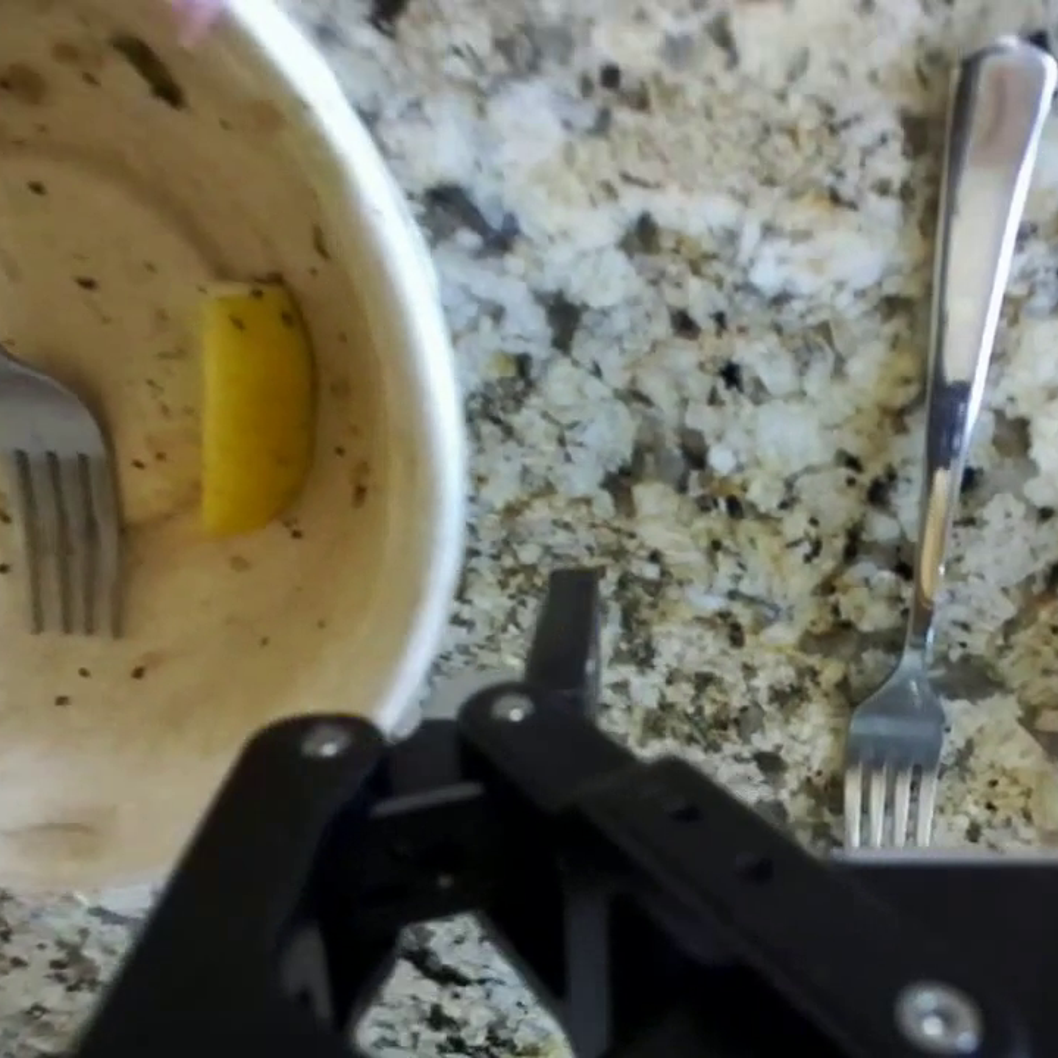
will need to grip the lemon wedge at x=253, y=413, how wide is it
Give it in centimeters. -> 2.4
